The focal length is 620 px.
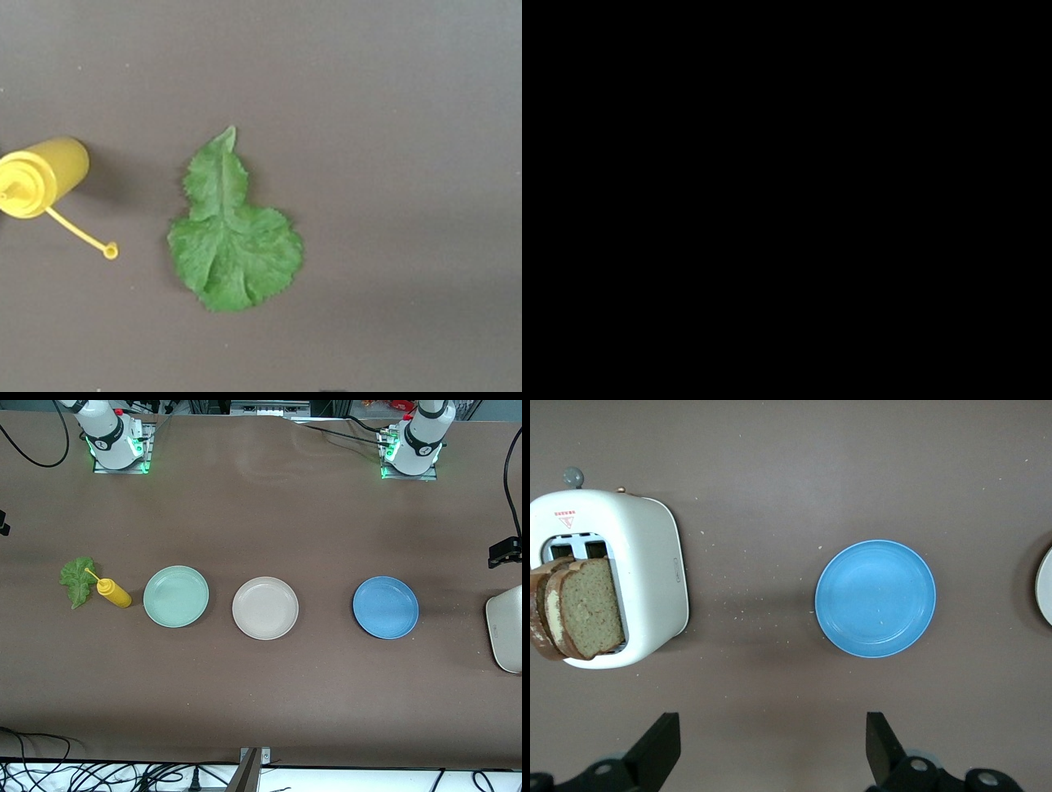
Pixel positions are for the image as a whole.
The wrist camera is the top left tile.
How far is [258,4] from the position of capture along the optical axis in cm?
53.8

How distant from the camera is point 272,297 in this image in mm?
591

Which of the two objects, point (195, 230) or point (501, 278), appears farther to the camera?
point (501, 278)

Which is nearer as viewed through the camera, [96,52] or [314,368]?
[96,52]

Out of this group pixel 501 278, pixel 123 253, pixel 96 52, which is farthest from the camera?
pixel 501 278

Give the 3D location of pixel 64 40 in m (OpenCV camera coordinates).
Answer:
(-0.174, -0.138, 0.527)

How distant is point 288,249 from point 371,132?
0.422ft

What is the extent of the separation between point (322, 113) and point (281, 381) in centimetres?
26.0

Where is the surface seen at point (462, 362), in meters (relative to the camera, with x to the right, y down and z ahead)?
(0.190, 0.159, 0.620)

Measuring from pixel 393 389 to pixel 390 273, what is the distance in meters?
0.12

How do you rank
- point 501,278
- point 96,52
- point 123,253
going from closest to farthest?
point 96,52, point 123,253, point 501,278

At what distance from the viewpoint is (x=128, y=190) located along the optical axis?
558 millimetres

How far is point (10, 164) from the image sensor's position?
0.40m

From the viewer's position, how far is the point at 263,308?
59.2 centimetres

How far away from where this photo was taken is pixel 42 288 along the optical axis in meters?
0.57

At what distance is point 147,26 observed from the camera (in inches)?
20.94

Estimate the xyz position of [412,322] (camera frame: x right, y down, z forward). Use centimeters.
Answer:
(14.2, 12.0, 60.8)

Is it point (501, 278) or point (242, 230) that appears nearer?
point (242, 230)

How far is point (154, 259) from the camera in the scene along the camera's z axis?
57.4cm

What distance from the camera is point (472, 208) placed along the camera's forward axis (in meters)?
0.59

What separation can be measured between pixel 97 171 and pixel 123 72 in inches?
3.65

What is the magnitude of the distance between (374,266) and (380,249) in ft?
0.06

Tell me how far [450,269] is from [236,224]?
8.16 inches
